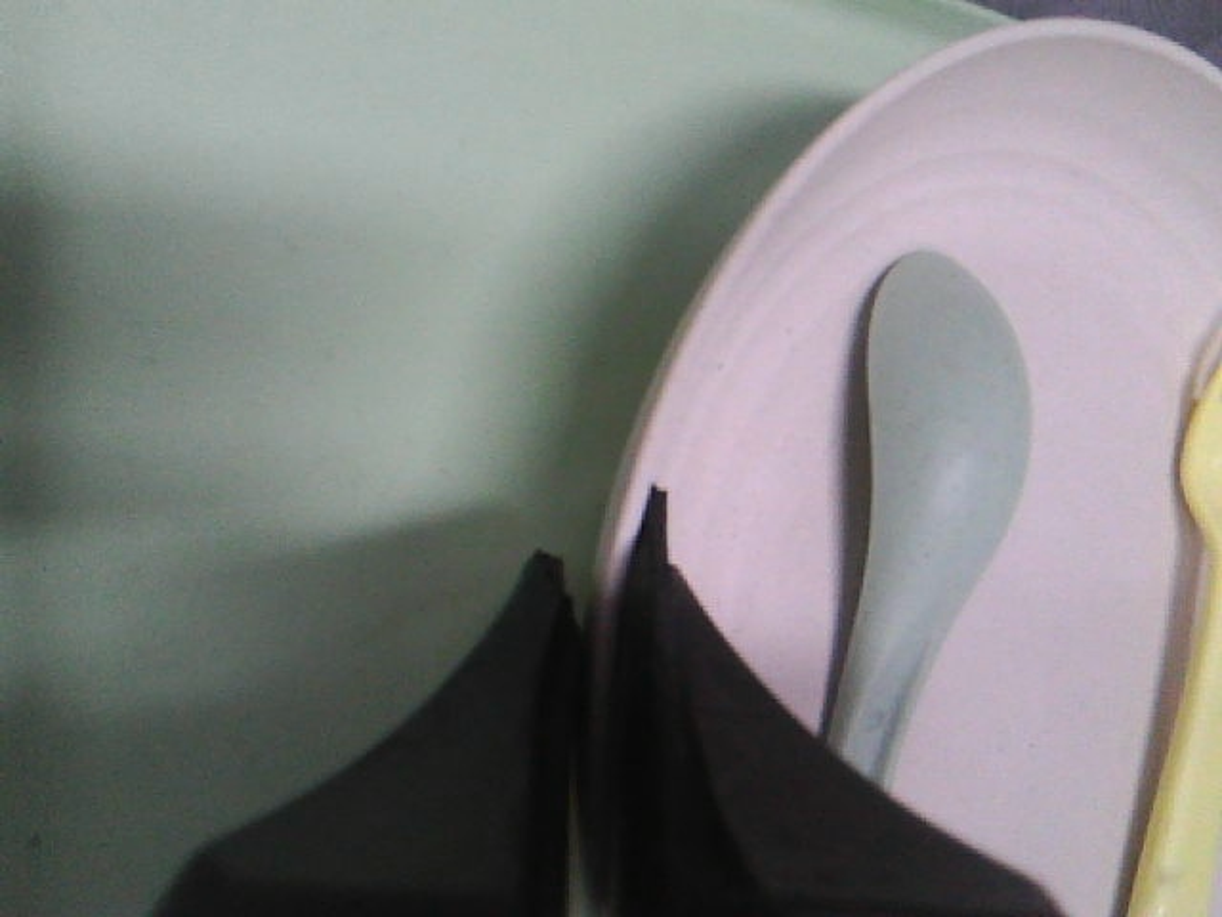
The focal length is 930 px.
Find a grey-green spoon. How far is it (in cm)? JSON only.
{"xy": [936, 461], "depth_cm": 17.9}
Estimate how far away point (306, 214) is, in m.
0.143
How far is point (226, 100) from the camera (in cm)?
13.9
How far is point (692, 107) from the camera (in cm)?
19.4
